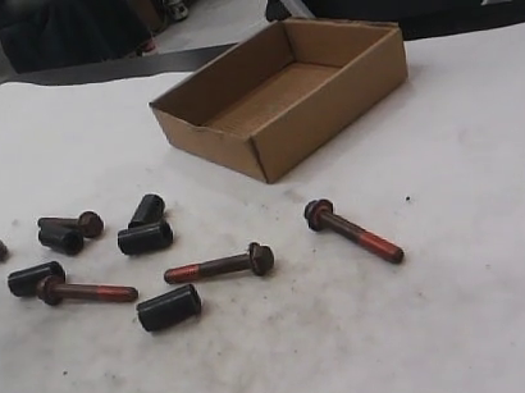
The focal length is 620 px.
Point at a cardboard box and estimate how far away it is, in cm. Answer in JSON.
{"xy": [283, 90], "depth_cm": 55.1}
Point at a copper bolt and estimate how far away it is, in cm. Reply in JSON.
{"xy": [87, 223], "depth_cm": 45.6}
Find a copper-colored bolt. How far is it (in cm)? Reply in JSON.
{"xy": [53, 291], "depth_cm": 41.4}
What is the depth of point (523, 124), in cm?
40.5
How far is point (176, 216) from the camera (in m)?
0.448
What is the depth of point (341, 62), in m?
0.548
